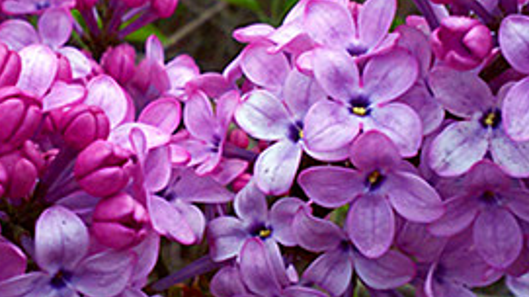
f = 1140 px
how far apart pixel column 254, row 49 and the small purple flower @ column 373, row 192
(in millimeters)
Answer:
About 29 millimeters
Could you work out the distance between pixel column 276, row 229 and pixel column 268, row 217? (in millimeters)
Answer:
About 2 millimeters
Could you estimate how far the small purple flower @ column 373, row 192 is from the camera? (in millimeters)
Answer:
About 158 millimeters
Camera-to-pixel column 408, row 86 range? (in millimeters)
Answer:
About 159 millimeters
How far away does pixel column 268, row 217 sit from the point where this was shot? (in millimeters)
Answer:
About 165 millimeters
